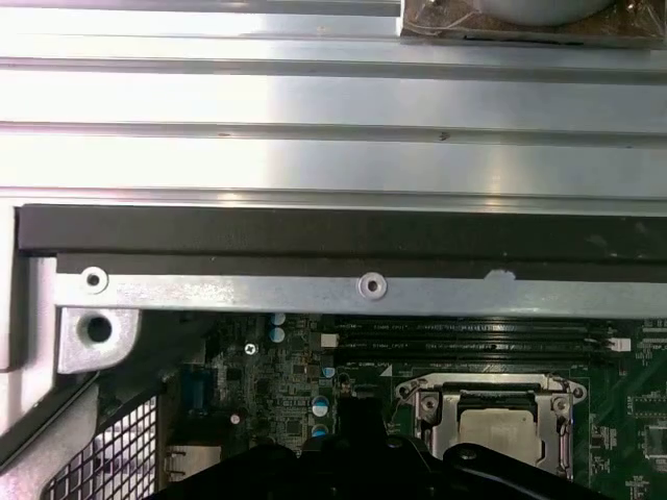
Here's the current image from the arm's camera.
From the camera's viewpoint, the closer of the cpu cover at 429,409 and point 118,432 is point 118,432.
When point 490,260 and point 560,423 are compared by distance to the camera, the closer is point 490,260.
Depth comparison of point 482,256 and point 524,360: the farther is point 524,360.
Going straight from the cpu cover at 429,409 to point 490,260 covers 161 mm.
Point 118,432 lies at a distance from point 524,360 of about 194 mm.
